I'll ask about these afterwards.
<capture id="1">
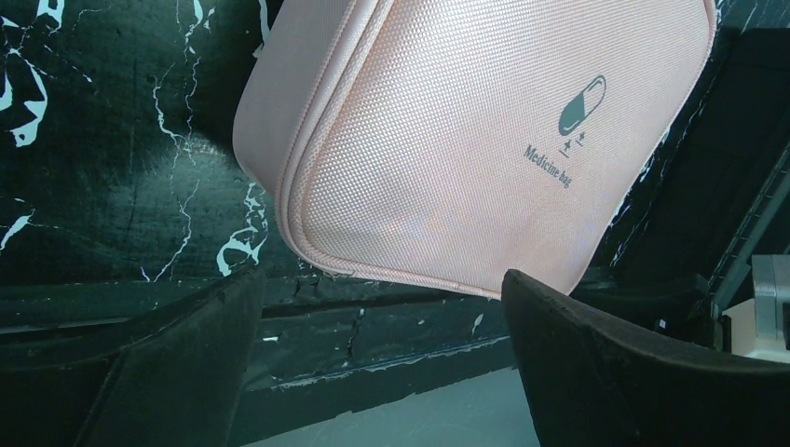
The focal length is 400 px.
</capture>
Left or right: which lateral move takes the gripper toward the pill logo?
right

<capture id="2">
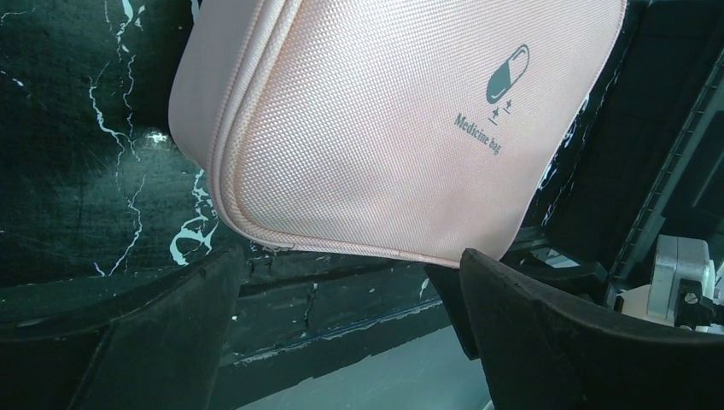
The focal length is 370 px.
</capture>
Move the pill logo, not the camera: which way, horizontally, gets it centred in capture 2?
left

